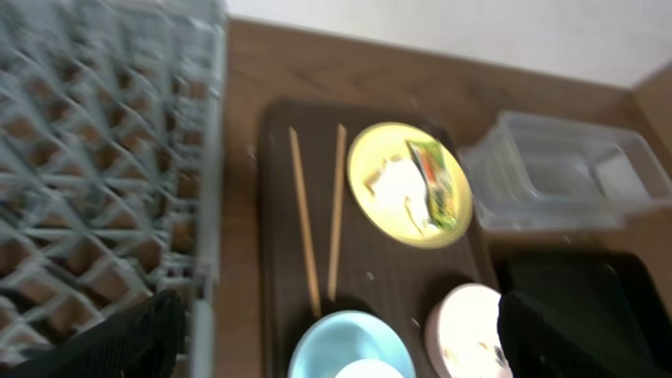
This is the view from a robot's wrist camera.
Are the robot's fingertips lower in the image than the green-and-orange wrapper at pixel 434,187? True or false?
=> True
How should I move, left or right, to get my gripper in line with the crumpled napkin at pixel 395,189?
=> Right
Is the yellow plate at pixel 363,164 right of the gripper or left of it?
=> Right
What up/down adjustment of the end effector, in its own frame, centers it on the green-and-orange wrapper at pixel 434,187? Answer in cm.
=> Down 13.4 cm
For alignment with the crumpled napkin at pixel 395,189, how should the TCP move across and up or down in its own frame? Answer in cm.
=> Right 7.8 cm and down 13.4 cm
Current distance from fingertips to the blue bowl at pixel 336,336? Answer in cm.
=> About 27.3 cm
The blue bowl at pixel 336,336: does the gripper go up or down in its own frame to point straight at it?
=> Down
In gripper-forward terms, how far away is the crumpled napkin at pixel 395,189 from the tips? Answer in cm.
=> About 35.2 cm
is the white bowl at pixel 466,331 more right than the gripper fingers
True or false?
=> True
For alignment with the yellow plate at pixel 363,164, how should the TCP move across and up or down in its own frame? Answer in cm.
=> Right 3.4 cm and down 10.3 cm
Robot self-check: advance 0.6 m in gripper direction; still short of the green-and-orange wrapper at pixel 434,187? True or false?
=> False
